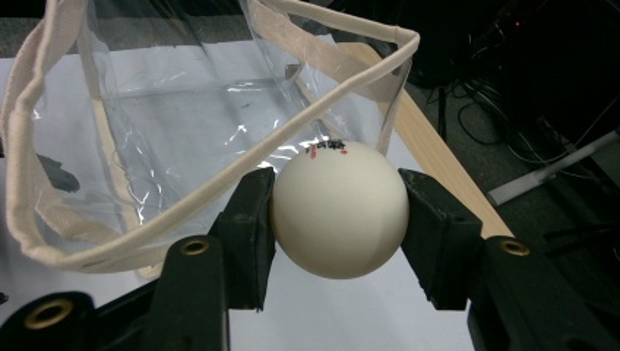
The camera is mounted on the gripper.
Judging by the image, how wide do you think the white ping-pong ball is, in centimetres? Leave out the unit. Answer: 3.7
distance camera the white ping-pong ball
In centimetres, please. Leave out the unit. Answer: 8.0
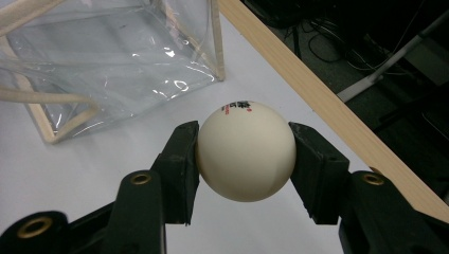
distance camera the white ping-pong ball
In centimetres, please. Leave out the unit. Answer: 7.9
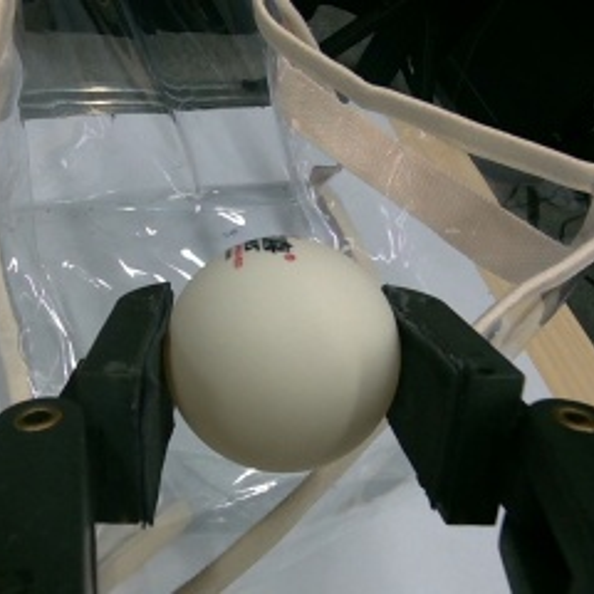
distance camera the ping-pong ball
In centimetres, please. Leave out the unit. Answer: 8.1
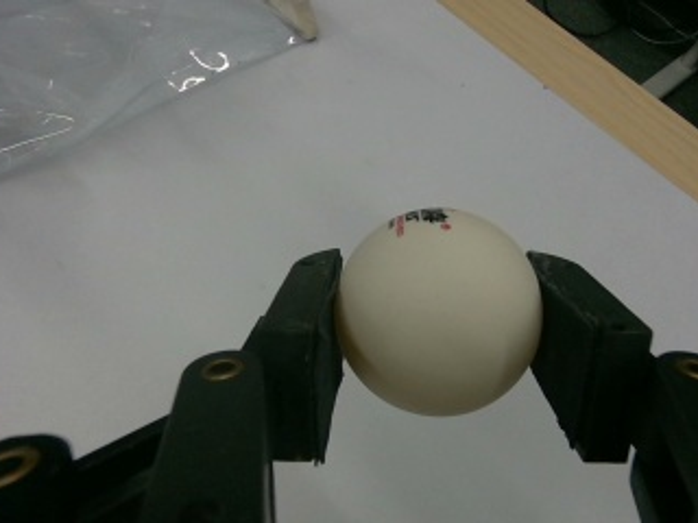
distance camera the white ping-pong ball
In centimetres, please. Leave out the unit. Answer: 7.7
